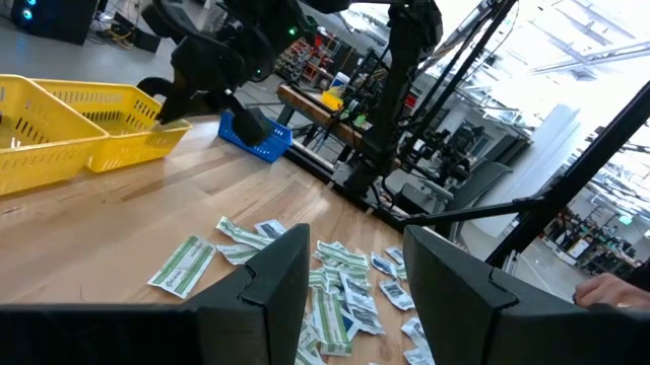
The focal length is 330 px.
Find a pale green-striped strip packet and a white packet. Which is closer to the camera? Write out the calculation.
Pale green-striped strip packet: pixel (179, 274), depth: about 30.7 cm
White packet: pixel (398, 295), depth: about 49.6 cm
Comparison: 30.7 < 49.6
Answer: pale green-striped strip packet
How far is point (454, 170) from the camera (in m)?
2.231
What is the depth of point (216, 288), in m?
0.064
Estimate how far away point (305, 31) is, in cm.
37.0
